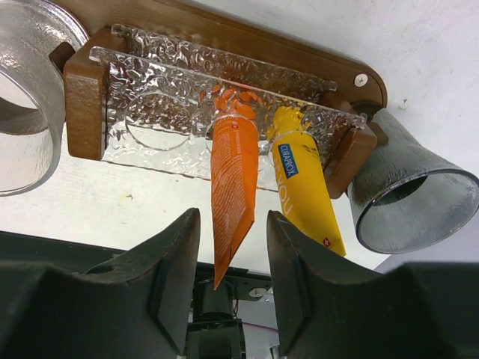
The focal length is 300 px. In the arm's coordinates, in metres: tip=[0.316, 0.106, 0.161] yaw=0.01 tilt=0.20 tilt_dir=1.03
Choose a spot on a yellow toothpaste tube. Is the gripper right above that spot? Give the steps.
Yellow toothpaste tube: pixel (307, 205)
Going straight down, the gripper lands at: (216, 89)
Offset right in the image ≈ 0.038 m
Offset up in the image ≈ 0.003 m
Image right, in the arm's axes = (cos(yaw), sin(yaw)) = (cos(0.01), sin(0.01)) = (1.000, 0.010)
Image up, in the arm's axes = (-sin(yaw), cos(yaw)) = (-0.010, 1.000)
Move = offset right × image right + offset up × image up = 0.038 × (1.000, 0.010) + 0.003 × (-0.010, 1.000) = (0.038, 0.003) m
New position = tip + move = (0.316, 0.106) + (0.038, 0.003) = (0.354, 0.109) m
Distance to move = √(0.038² + 0.003²) = 0.038 m
Lined up (within 0.02 m)? 0.038 ≥ 0.02, so no
